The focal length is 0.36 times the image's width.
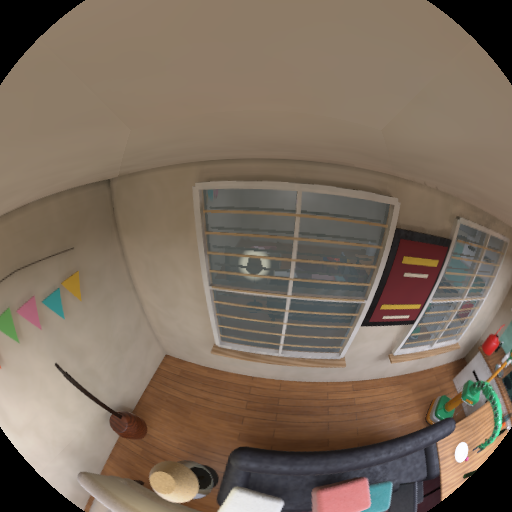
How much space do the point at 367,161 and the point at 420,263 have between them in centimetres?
110.4

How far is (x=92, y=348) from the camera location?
3.895ft

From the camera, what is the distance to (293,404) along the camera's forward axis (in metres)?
1.889

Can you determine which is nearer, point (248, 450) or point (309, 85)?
point (309, 85)

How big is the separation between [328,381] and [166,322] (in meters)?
2.428

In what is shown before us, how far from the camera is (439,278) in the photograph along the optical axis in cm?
110.0

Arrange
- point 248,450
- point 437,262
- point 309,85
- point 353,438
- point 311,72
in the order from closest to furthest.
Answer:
point 311,72, point 309,85, point 248,450, point 437,262, point 353,438

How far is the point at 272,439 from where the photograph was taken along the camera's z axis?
4.732ft

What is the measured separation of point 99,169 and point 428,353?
11.503 ft

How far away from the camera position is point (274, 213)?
116.6cm

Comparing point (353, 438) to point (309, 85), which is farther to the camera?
point (353, 438)

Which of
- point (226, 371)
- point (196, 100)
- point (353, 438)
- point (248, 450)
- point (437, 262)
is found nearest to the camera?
point (196, 100)

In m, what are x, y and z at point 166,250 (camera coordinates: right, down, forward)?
(-0.830, -0.051, 1.585)

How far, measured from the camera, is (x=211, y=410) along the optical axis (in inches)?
70.45

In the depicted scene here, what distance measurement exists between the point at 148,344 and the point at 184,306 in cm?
107.3

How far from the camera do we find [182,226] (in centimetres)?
144.6

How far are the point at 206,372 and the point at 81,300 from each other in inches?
78.98

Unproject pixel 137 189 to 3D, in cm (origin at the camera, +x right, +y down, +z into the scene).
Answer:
(-106.7, -59.9, 136.1)

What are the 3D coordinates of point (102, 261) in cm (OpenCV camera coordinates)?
(-154.3, 5.5, 141.8)

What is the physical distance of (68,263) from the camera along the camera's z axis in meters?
1.007

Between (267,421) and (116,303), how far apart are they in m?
2.305

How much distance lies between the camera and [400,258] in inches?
44.30

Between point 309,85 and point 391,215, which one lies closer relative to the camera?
point 309,85
